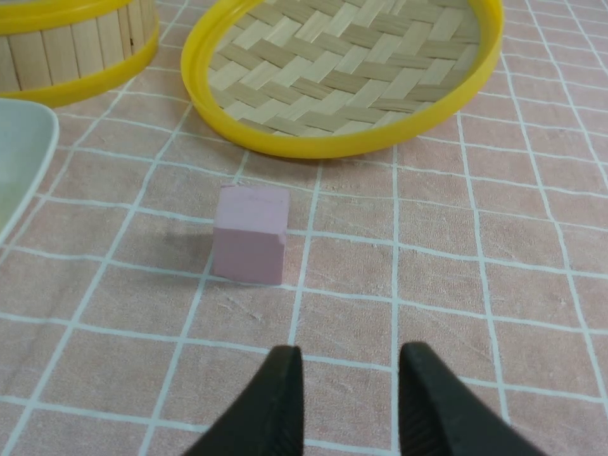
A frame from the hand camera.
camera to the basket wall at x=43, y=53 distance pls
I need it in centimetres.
Looks like 36.8 cm.
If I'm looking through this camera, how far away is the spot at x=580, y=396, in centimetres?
25.3 cm, roughly.
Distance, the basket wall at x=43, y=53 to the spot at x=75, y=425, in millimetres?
It comes to 244 mm.
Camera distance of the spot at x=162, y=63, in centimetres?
About 45.2 cm from the camera.
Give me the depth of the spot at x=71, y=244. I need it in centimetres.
29.8 cm from the camera.
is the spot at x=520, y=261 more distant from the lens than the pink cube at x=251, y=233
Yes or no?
Yes
